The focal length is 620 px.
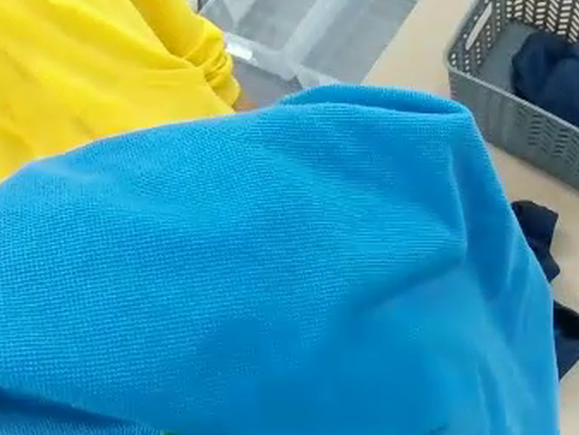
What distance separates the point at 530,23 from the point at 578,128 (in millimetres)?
239

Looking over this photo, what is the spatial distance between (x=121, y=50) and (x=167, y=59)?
75 millimetres

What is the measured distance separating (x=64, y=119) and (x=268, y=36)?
1.50m

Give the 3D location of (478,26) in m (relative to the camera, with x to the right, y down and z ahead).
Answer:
(0.242, -0.243, 0.744)

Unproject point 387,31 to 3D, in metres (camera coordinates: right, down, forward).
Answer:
(0.318, -0.593, 1.921)

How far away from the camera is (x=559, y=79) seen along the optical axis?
0.66 meters

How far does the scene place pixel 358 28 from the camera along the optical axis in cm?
195.5

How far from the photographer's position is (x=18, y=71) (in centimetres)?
55.9

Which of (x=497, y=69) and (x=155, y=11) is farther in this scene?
(x=497, y=69)

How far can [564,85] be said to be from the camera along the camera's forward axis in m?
0.65

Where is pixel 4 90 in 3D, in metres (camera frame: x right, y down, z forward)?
(-0.274, -0.129, 0.555)

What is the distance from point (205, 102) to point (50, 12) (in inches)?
10.84

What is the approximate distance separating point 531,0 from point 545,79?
0.13 meters

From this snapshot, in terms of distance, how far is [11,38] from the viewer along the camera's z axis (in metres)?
0.54

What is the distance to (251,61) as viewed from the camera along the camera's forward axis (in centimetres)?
194.1

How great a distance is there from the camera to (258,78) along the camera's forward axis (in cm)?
200.0

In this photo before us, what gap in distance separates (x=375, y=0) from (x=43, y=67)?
162.3 centimetres

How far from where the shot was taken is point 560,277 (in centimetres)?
67.7

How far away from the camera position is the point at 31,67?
1.847ft
